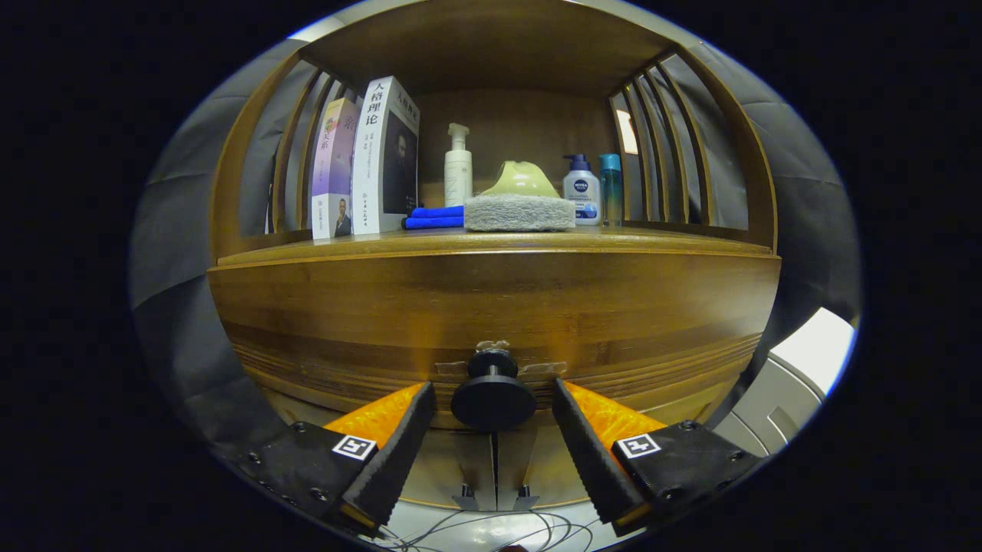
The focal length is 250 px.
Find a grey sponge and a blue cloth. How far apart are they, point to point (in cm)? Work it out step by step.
Grey sponge: pixel (499, 211), depth ≈ 13.5 cm
Blue cloth: pixel (451, 211), depth ≈ 30.2 cm
Difference across the image ≈ 8.4 cm
Depth difference = 30.2 − 13.5 = 16.7 cm
Straight-line distance = √(difference across the image² + depth difference²) = √(8.4² + 16.7²) = 18.7 cm
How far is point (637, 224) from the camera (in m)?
0.396
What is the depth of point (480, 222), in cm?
14.1
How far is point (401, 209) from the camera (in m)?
0.323
